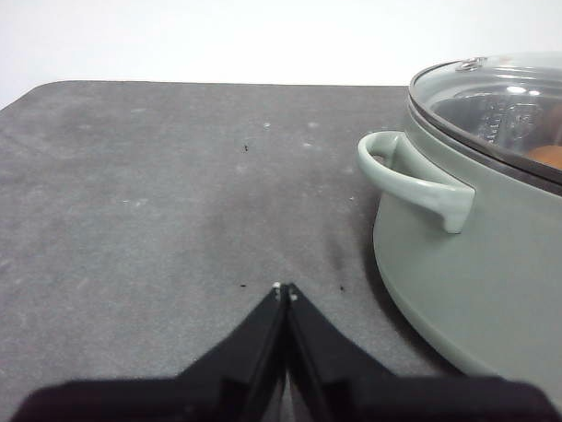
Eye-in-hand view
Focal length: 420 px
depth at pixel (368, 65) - 74 centimeters
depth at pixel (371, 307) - 30 centimeters
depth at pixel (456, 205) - 20 centimeters
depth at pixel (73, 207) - 40 centimeters
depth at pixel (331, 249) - 35 centimeters
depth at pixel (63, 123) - 57 centimeters
